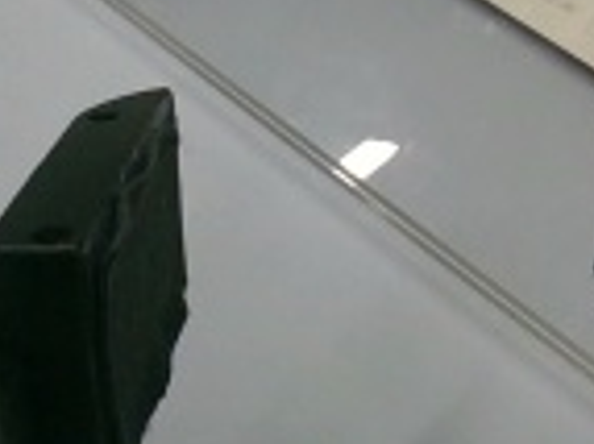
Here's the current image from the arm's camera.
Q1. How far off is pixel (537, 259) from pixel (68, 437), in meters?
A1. 0.120

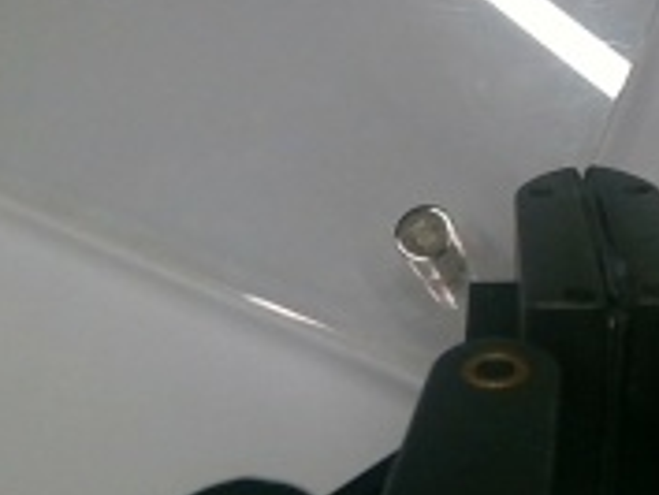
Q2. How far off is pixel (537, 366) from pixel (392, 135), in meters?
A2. 0.083

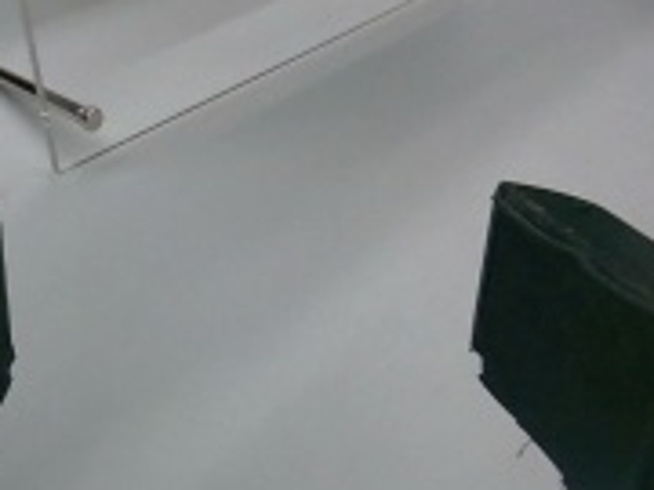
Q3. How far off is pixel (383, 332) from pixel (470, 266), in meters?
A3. 0.041

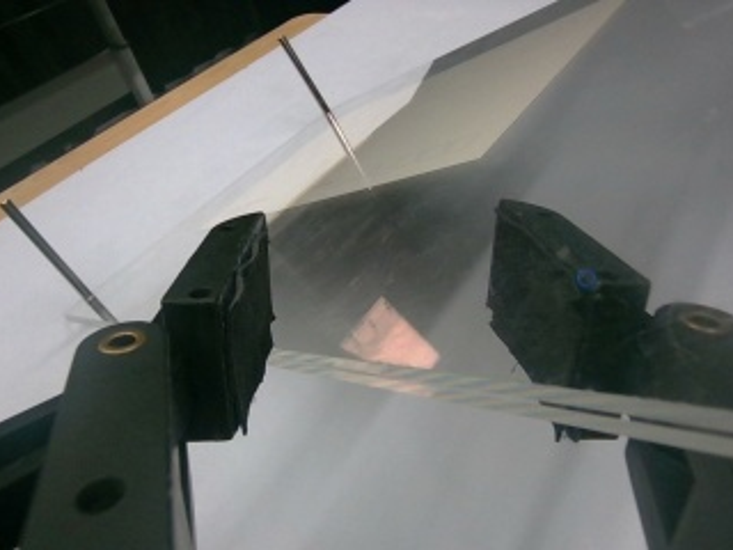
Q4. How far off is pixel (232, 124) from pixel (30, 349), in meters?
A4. 0.241

